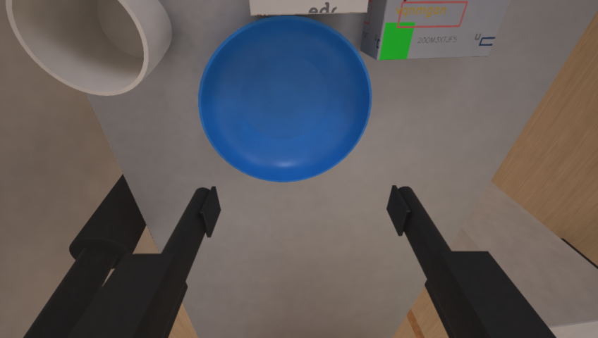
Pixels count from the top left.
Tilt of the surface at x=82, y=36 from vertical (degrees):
6 deg
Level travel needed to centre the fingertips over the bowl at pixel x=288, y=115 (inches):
0.5 inches
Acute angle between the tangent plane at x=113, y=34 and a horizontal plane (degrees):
0 deg
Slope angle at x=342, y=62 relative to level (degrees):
41 deg
